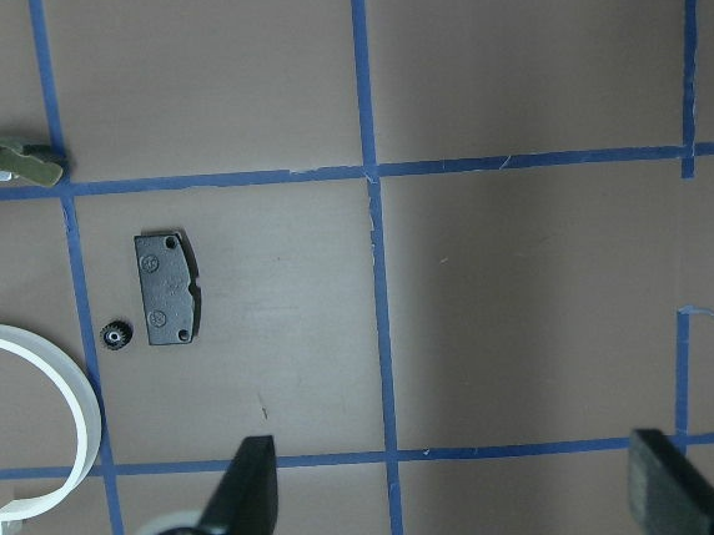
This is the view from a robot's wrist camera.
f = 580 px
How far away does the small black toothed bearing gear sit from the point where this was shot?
46.0 cm.
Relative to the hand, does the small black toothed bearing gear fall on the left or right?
Left.
